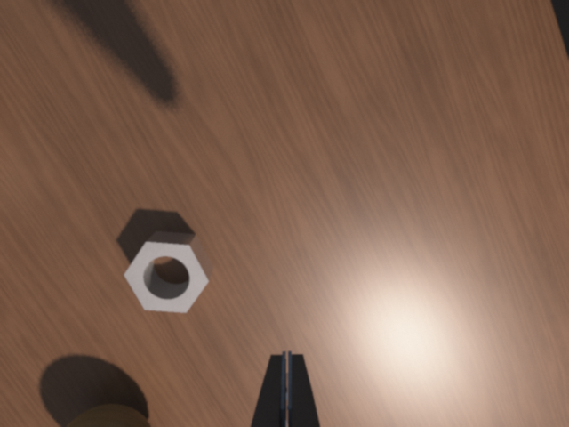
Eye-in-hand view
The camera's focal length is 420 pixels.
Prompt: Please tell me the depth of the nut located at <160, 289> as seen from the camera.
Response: 23 cm

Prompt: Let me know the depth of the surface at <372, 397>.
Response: 27 cm

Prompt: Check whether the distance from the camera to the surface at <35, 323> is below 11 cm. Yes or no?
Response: no

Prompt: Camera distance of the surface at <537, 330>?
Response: 26 cm

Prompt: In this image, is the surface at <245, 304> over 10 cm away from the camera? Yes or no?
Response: yes

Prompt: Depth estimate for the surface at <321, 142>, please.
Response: 23 cm

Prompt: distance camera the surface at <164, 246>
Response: 22 cm

